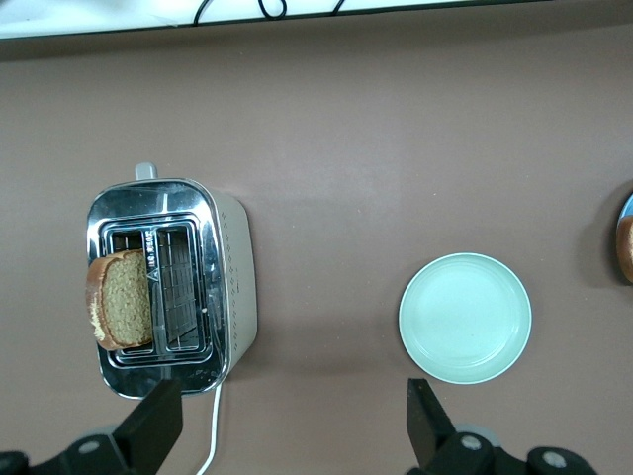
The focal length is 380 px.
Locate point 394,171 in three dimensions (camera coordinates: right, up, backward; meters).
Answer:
(0.116, 0.110, -0.599)

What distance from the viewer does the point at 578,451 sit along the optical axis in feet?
1.94

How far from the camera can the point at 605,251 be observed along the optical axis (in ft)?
1.93

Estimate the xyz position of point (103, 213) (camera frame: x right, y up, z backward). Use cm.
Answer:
(-24.3, 3.2, -42.7)

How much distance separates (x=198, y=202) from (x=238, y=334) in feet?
0.56

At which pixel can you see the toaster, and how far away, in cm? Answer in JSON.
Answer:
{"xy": [230, 287], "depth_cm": 45.0}

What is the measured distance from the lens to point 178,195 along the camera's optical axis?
0.42m

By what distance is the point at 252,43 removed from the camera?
1.985ft

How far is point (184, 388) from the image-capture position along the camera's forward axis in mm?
429

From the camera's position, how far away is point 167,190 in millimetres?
425

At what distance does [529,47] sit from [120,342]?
70.1 cm

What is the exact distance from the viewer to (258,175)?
0.61m

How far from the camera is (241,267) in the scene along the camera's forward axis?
20.26 inches

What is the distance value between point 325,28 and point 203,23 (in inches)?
7.76

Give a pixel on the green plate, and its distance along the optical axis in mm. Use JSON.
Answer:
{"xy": [466, 317], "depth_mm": 590}

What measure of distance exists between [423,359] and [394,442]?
0.14 m
